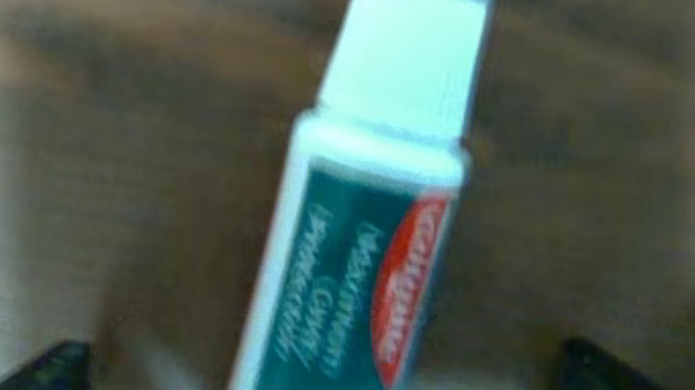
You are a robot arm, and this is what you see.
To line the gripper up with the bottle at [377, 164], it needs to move 9 millimeters right.
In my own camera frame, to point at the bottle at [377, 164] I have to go up.
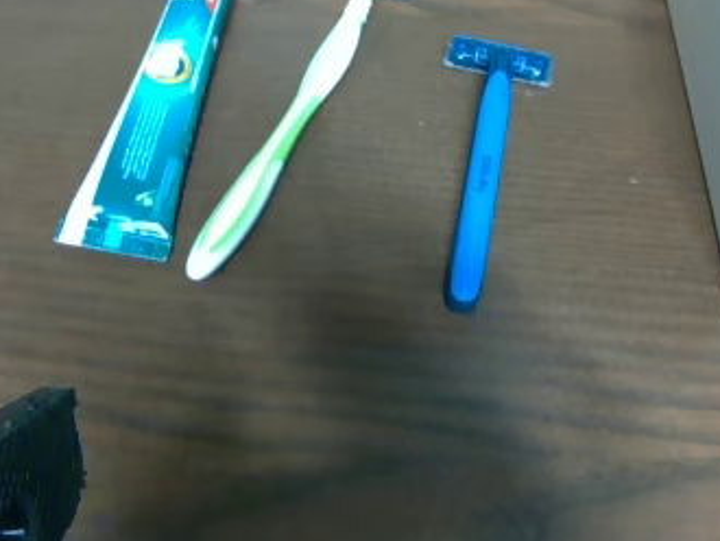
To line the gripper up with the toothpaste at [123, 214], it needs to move 87 millimeters left.
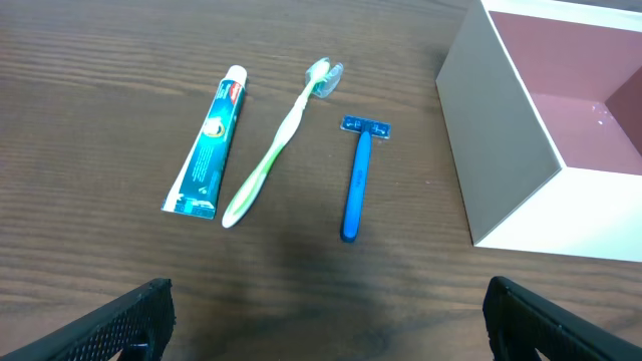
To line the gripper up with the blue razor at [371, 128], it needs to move 42 millimeters right.
